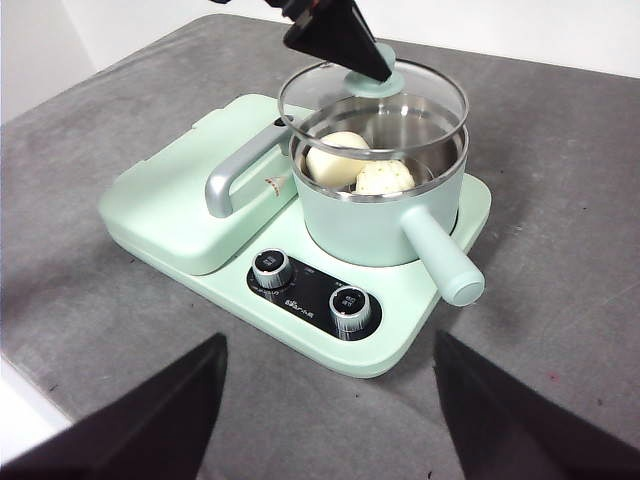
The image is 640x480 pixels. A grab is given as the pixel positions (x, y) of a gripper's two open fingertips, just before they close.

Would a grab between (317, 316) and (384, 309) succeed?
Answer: Yes

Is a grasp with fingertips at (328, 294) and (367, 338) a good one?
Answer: Yes

